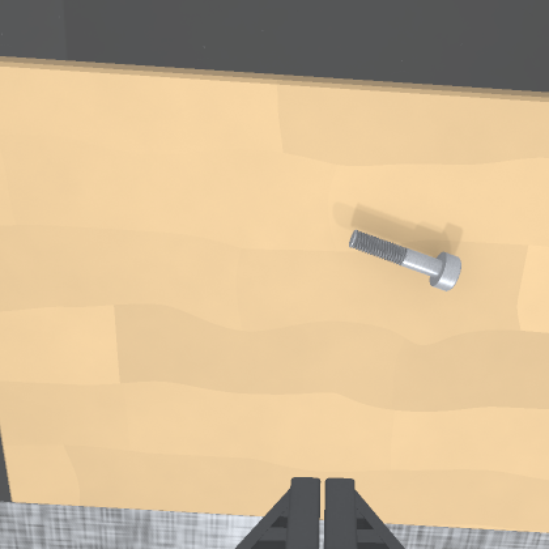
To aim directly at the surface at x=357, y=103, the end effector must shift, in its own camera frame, up.
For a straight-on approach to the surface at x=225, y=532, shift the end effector 66 mm left and 207 mm down.
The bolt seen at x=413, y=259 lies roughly 171 mm from the fingertips.
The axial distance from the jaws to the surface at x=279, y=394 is 177 mm.
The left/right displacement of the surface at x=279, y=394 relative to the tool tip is 28 mm left.
